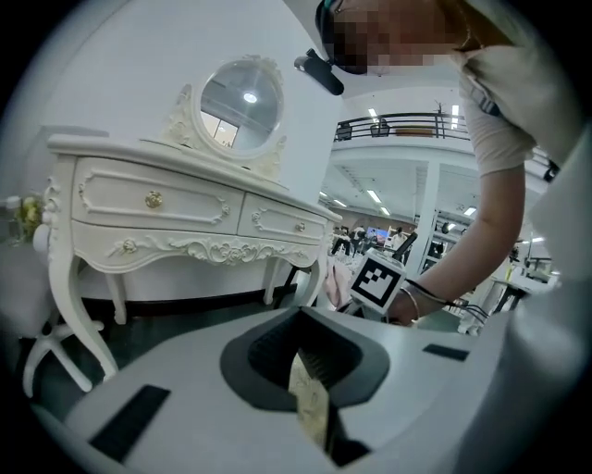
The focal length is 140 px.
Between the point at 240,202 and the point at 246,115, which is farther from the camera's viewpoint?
the point at 246,115

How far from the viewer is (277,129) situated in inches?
27.77

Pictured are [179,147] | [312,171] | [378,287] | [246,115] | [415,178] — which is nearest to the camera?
[378,287]

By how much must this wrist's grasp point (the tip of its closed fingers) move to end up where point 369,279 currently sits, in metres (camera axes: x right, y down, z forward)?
(0.092, 0.004, 0.061)

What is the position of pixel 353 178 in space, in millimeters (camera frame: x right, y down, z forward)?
(1806, -1816, 3949)

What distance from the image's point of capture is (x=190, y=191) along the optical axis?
0.24m

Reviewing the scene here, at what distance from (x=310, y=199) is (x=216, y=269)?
0.83m

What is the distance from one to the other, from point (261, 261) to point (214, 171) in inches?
29.91

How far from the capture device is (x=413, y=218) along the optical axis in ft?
16.02

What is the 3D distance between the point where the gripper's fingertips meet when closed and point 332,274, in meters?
0.66

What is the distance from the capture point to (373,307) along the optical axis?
0.16 metres

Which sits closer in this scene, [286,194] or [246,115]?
[286,194]

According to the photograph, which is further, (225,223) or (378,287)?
(225,223)

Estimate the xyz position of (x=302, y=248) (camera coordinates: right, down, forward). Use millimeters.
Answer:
(28, 45, 521)

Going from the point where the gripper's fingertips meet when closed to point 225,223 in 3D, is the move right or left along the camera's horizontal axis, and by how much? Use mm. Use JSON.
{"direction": "left", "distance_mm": 184}

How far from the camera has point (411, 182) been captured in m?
2.72

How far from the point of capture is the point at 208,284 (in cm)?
72.4

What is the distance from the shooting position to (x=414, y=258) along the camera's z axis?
175.9 cm

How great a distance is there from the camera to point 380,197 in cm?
453.9

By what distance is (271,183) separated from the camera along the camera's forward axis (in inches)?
26.29

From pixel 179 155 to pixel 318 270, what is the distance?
66.4cm

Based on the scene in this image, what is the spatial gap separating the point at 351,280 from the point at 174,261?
2.605ft

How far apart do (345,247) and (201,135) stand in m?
1.21

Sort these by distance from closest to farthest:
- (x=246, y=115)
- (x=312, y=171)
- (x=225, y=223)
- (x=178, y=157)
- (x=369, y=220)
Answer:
1. (x=178, y=157)
2. (x=225, y=223)
3. (x=246, y=115)
4. (x=312, y=171)
5. (x=369, y=220)

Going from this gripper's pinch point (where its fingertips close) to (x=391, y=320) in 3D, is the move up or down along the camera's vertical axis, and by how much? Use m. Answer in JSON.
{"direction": "down", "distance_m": 0.080}

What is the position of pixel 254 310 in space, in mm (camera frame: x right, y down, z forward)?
(-287, 524, 900)

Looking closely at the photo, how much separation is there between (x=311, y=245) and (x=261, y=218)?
0.788ft
